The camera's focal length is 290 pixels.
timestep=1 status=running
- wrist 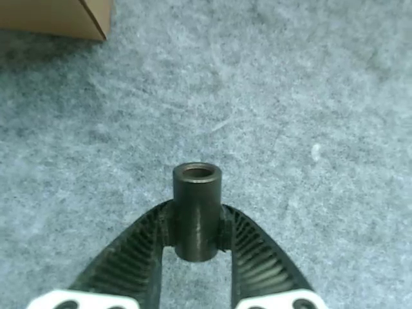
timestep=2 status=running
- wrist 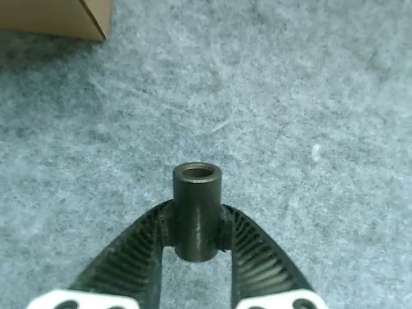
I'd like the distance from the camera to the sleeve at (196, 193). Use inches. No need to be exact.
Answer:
4
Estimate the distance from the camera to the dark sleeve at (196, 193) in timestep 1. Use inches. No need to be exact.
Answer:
4
